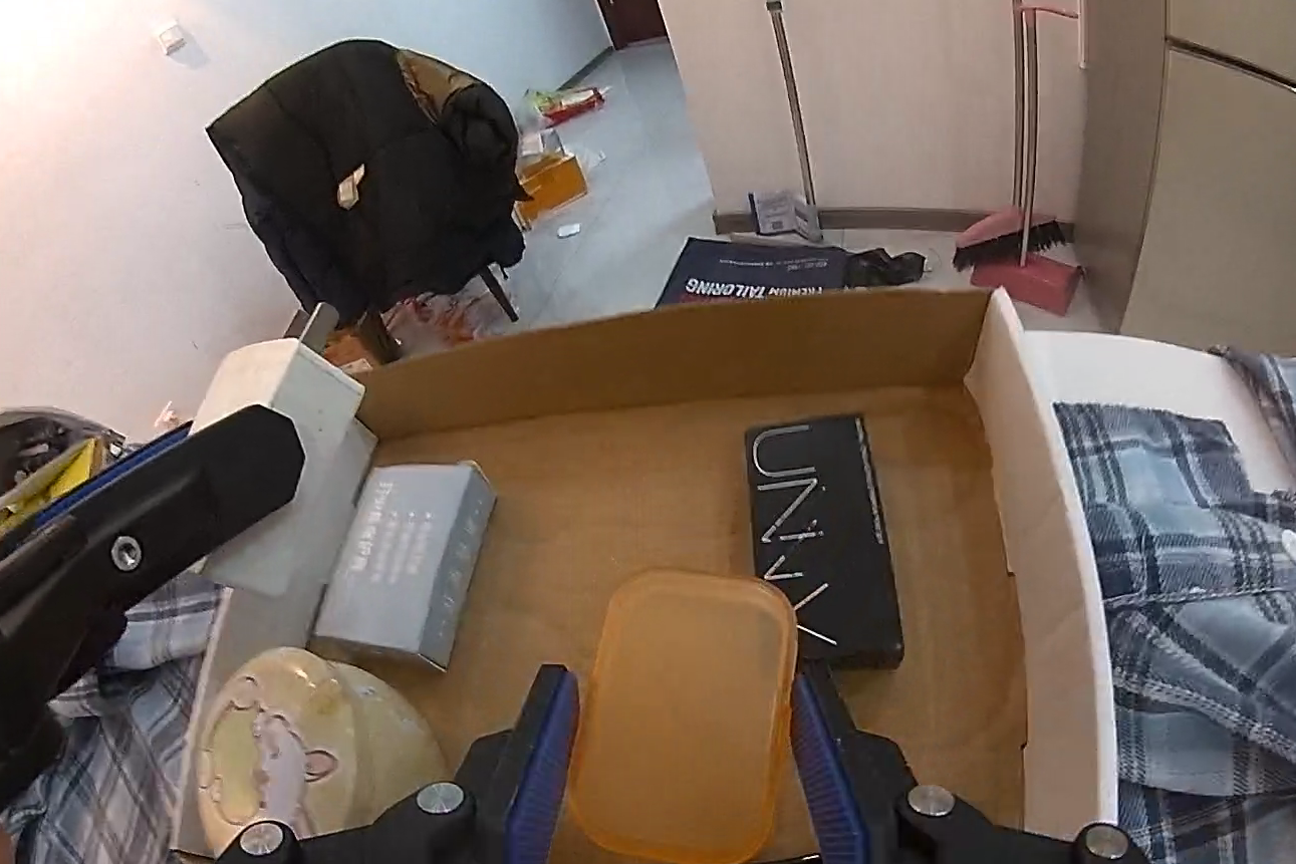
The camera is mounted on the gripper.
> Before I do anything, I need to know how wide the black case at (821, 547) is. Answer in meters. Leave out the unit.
0.033
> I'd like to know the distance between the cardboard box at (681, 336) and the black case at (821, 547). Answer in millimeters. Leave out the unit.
77
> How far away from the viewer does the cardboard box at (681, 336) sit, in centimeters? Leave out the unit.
17.8
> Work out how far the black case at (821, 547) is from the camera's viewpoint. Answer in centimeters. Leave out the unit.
14.7
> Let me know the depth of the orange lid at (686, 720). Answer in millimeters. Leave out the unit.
112
